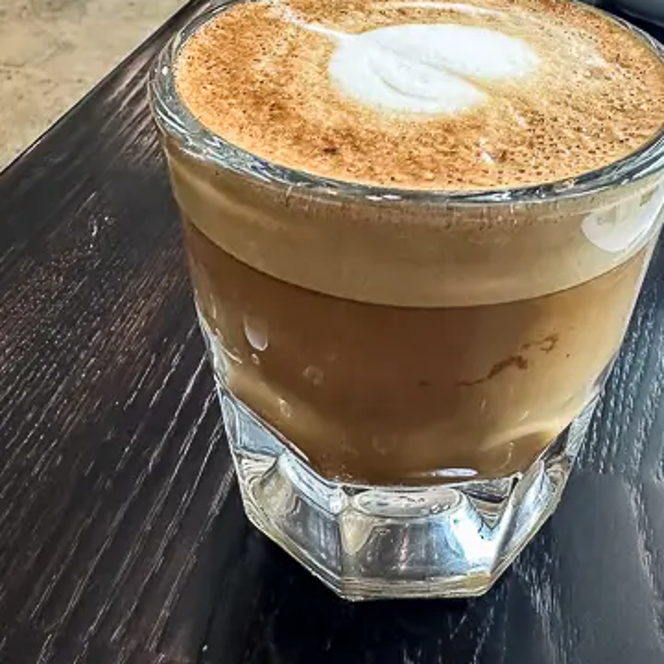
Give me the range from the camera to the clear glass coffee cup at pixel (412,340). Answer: 250 millimeters
